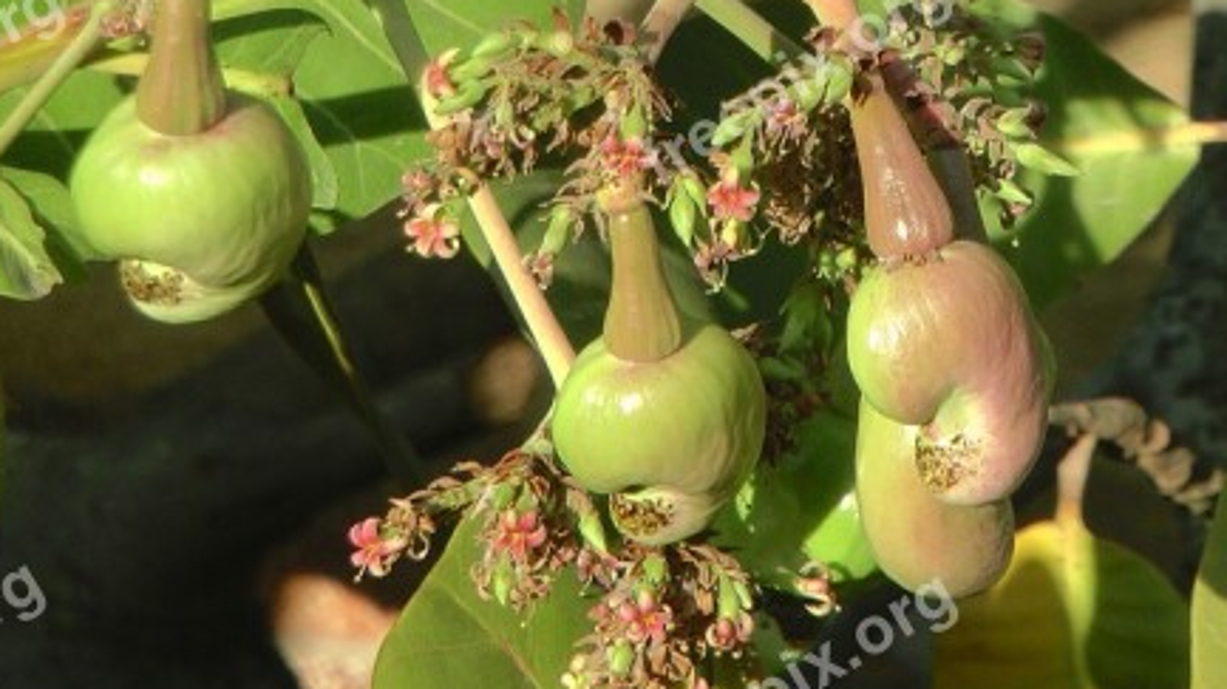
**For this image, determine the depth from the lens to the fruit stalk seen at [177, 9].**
59.0 cm, roughly.

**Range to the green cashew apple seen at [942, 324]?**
Estimated at 57.9 cm.

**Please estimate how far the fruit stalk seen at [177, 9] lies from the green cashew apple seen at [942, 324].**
Around 13.3 cm, point to point.

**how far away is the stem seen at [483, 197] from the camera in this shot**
It's 61.8 cm away.

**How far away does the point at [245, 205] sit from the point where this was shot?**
About 60.1 cm from the camera.

